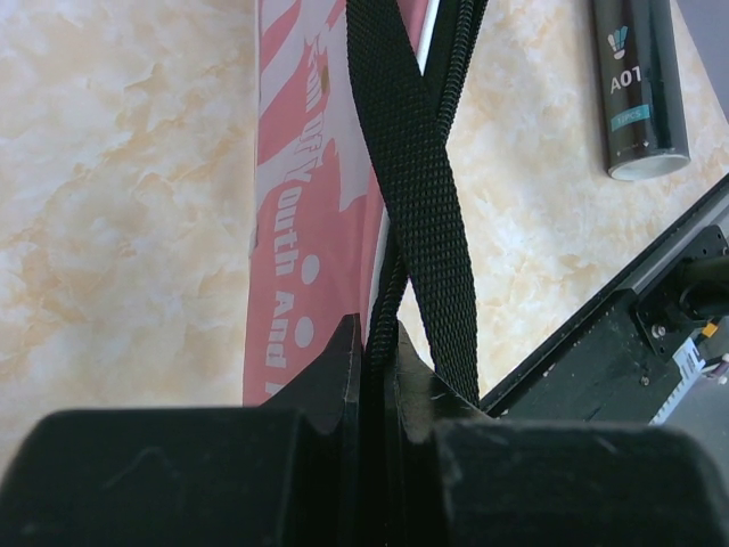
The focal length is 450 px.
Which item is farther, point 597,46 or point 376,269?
point 597,46

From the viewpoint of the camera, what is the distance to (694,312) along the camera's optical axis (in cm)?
45.5

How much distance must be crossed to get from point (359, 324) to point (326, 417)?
0.06 metres

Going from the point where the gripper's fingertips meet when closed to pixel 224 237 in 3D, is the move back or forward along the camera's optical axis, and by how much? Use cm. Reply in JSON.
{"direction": "forward", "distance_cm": 13.0}

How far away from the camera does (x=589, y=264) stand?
1.400 ft

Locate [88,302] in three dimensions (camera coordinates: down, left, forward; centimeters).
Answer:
(1.6, 15.5, 24.2)

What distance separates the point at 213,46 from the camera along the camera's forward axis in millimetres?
292

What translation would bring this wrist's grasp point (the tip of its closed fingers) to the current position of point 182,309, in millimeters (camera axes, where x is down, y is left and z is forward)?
(2, 112, 114)

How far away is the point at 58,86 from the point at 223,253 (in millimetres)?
130

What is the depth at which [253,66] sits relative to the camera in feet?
0.99

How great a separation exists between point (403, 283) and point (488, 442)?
0.268ft

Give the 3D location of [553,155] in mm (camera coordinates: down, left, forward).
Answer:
(-114, -175, 424)

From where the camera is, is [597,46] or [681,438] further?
[597,46]

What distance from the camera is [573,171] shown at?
17.07 inches

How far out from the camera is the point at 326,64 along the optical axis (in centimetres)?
18.8

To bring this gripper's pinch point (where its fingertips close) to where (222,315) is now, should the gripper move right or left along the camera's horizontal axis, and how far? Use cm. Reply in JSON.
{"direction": "left", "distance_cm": 9.2}

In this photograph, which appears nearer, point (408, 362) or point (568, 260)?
point (408, 362)

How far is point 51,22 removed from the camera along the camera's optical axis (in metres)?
0.25

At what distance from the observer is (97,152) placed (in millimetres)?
254

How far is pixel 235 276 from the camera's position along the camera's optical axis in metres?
0.28

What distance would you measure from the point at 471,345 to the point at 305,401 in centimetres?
4.9

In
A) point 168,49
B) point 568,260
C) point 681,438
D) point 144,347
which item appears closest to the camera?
point 681,438

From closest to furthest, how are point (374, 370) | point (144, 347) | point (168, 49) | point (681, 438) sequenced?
point (681, 438), point (374, 370), point (144, 347), point (168, 49)

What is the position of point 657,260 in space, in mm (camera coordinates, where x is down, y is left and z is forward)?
(-15, -307, 471)

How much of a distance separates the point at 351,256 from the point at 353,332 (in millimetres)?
31

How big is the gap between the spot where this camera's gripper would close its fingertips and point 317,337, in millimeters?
27

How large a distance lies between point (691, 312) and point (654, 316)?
1.94 inches
